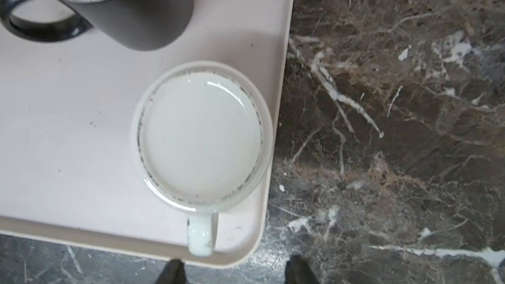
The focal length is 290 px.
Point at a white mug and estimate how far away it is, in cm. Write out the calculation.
Position in the image: (203, 139)
Edge pixels: (163, 74), (243, 200)
Span in pixels = √((243 - 163)² + (200 - 74)²) = 149 px
Real span ≈ 8.0 cm
Distance = focal length · real span / span in pixels = 290 · 8.0 / 149 = 15.6 cm
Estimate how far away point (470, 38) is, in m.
0.24
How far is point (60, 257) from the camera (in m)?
0.24
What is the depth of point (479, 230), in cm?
23.6
